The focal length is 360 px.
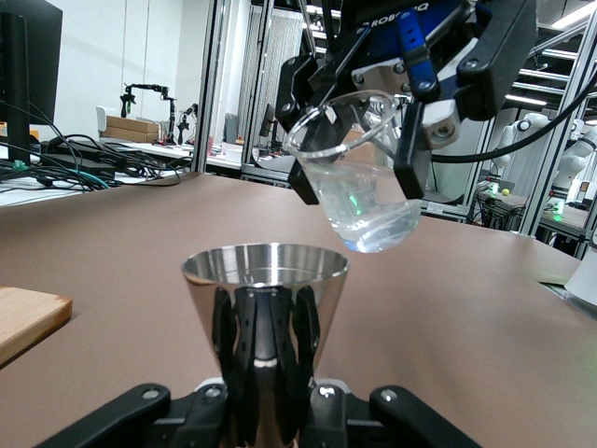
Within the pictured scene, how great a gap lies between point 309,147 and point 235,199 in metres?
0.766

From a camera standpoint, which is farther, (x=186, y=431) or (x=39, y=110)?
(x=39, y=110)

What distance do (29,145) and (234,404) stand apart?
3.096ft

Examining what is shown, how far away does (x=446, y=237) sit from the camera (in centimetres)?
96.1

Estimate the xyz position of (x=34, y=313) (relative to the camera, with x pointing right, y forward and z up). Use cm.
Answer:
(-20.9, 28.0, -6.6)

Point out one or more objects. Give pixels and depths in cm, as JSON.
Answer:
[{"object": "cup", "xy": [359, 173], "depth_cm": 19.3}]

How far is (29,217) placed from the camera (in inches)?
21.27

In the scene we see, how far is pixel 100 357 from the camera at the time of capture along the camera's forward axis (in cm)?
26.9

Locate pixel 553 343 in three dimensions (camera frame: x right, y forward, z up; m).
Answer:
(0.307, 0.436, -0.141)

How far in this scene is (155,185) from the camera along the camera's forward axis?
932 millimetres

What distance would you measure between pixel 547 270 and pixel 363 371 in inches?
27.08

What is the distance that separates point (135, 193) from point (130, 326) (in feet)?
1.849

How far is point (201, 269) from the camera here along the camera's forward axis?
130 mm

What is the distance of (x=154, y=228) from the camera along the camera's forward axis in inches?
23.31

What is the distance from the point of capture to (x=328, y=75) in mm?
234

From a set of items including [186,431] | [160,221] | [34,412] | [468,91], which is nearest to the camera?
[186,431]

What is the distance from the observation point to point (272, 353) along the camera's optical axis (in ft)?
0.313
